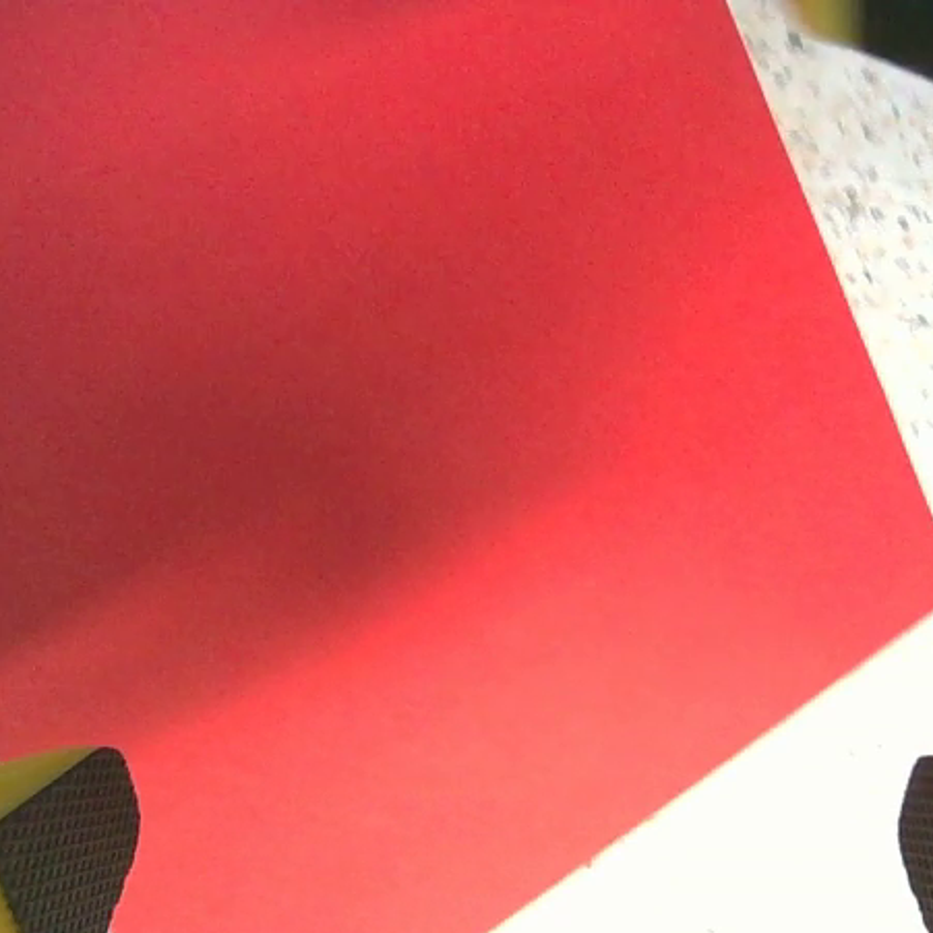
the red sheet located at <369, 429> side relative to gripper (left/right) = left
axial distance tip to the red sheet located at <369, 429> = 7 cm
